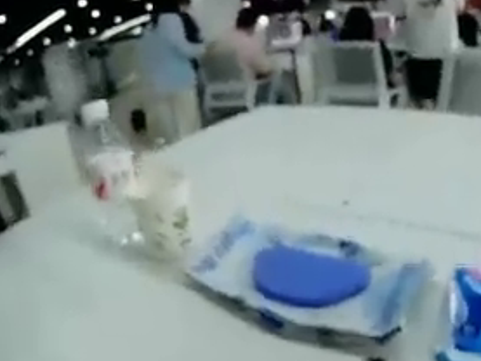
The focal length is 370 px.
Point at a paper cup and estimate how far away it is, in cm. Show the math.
Position in the image: (157, 195)
Opposite edges: (134, 210), (188, 209)
Size in pixels = sqrt((188 - 134)^2 + (210 - 209)^2) = 54 px
True size ≈ 5.6 cm
Distance from the camera = focal length * true size / size in pixels = 370 * 5.6 / 54 = 38.4 cm
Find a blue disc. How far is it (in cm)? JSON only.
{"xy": [292, 276], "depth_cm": 31.7}
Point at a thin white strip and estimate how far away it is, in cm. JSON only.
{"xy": [56, 16], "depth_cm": 405.2}
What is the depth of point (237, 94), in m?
2.894
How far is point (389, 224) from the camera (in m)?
0.386
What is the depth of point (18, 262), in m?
0.450
